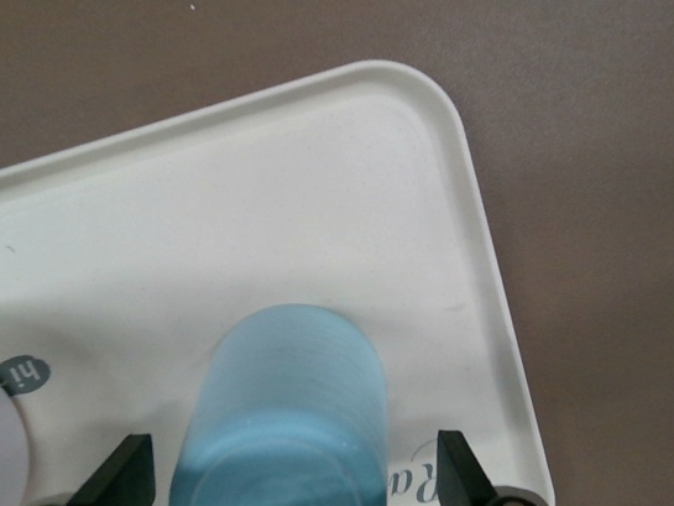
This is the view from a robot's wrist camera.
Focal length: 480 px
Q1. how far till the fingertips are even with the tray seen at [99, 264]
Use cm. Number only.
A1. 3.2

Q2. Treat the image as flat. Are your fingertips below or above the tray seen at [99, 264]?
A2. below

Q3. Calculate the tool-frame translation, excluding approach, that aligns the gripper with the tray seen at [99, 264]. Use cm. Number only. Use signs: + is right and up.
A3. (-8.1, 5.8)

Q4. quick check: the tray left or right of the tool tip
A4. left

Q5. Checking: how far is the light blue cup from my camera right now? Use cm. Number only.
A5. 11.6

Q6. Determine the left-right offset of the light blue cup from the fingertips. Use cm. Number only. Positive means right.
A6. -0.1

